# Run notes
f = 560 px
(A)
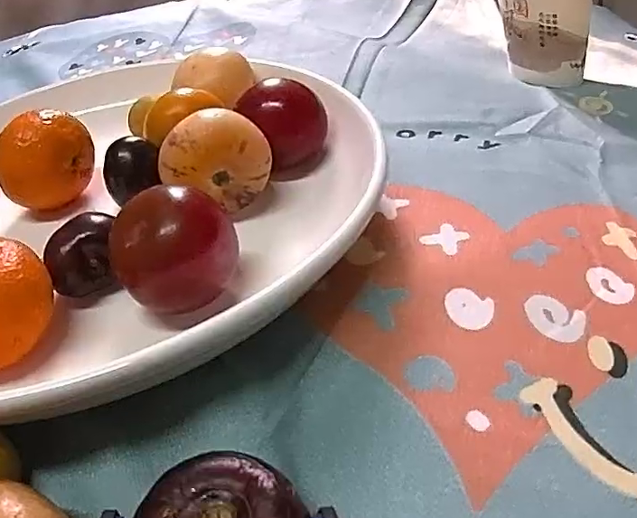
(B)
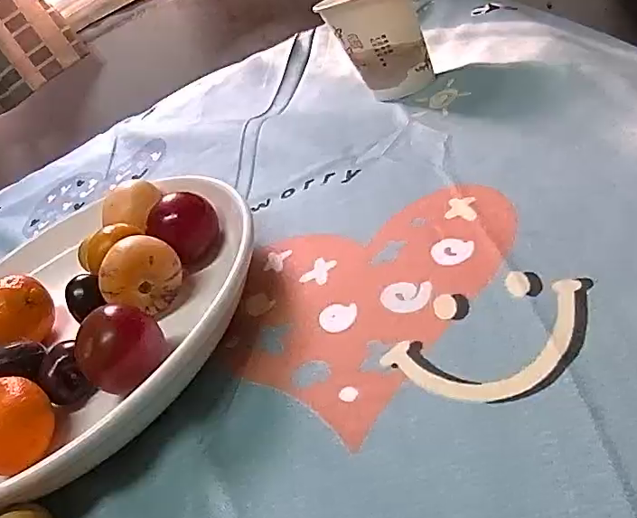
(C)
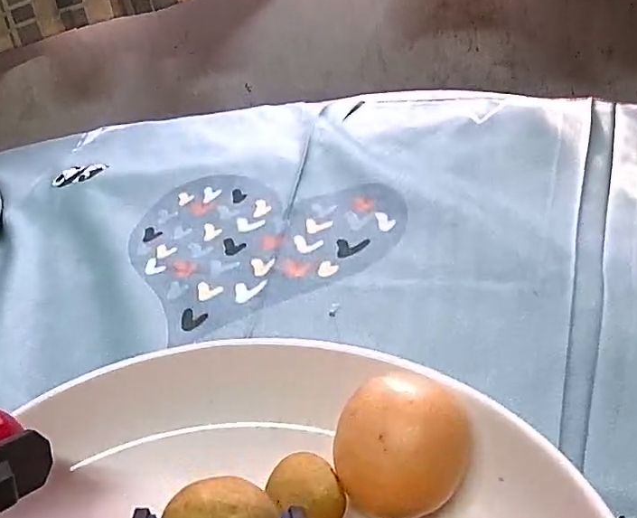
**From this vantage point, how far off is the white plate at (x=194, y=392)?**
19.7 cm

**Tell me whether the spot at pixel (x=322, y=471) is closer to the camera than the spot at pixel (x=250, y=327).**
Yep

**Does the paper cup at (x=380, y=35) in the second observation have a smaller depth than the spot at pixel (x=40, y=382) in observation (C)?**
Nope

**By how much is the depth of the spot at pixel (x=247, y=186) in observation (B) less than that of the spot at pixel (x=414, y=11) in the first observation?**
9.6 cm

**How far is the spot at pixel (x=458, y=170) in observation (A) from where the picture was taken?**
24.4 cm

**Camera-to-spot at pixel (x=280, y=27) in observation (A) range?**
42.5 cm

